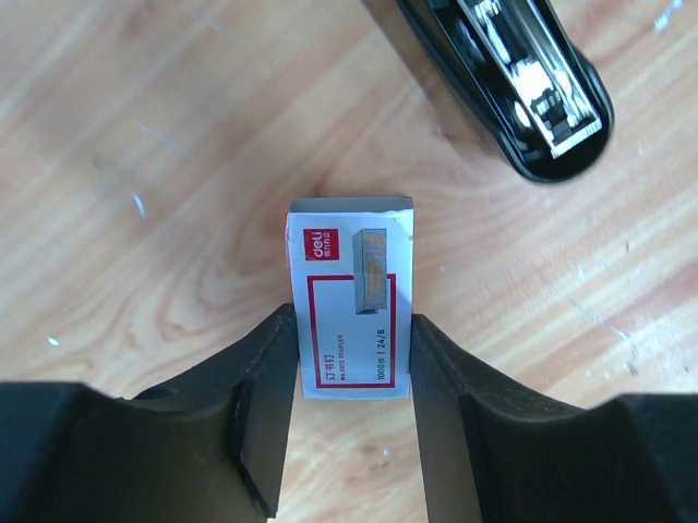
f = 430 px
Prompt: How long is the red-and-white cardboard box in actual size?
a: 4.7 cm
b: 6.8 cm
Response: b: 6.8 cm

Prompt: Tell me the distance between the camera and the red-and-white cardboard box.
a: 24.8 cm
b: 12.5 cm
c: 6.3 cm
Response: b: 12.5 cm

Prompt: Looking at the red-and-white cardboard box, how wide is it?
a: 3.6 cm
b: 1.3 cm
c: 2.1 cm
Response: a: 3.6 cm

